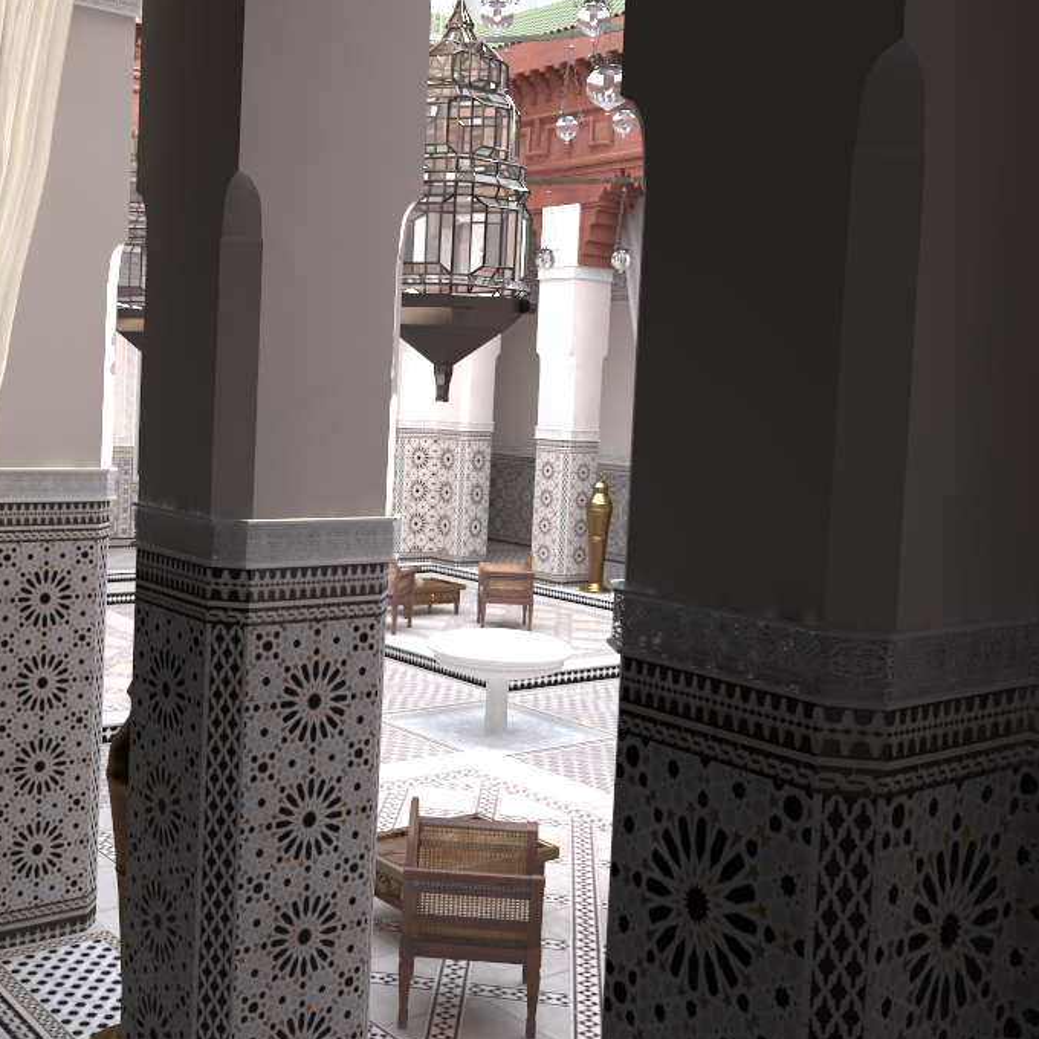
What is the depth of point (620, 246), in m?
5.222
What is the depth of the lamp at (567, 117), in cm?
455.6
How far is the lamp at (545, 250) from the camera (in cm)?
541.5
